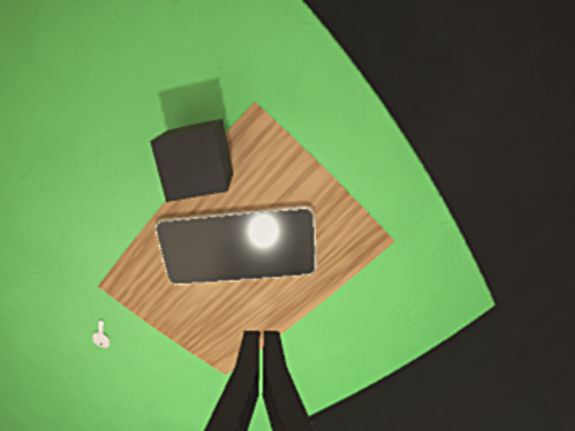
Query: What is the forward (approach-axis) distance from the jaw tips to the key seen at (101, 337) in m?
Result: 0.218m
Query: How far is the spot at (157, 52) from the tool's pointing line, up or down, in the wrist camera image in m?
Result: Up: 0.108m
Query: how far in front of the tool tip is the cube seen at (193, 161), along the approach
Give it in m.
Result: 0.175m
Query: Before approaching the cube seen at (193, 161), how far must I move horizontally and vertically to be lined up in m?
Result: Left: 0.056m, then up: 0.019m
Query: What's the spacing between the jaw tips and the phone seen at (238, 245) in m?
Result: 0.232m
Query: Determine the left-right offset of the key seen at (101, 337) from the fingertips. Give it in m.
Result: Left: 0.214m
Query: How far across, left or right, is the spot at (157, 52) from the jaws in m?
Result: Left: 0.096m
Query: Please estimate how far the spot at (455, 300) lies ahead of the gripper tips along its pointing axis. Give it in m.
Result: 0.223m
